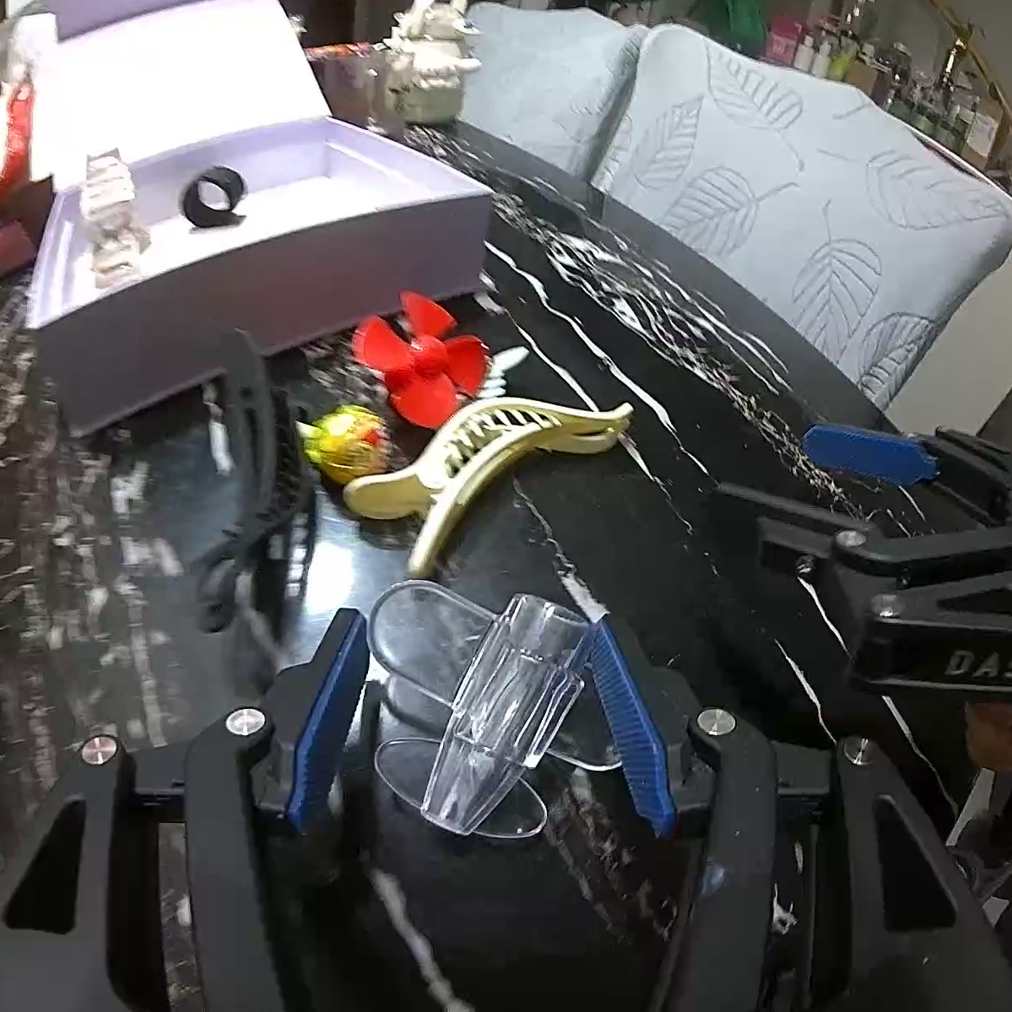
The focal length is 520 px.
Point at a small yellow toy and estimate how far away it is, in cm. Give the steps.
Location: (352, 443)
Endpoints: (335, 408), (358, 477)
Apparent size = √((358 - 335)² + (477 - 408)²) = 73 px
Physical size ≈ 2.4 cm
Depth = focal length × physical size / apparent size = 520 × 2.4 / 73 = 17.1 cm
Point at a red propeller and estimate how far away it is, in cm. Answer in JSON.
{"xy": [424, 359], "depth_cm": 18.4}
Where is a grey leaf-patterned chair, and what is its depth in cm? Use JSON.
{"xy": [816, 194], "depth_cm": 35.8}
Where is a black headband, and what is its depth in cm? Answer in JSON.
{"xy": [259, 456], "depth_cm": 15.7}
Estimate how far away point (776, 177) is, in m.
0.38
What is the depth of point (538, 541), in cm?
17.4
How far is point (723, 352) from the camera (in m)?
0.27
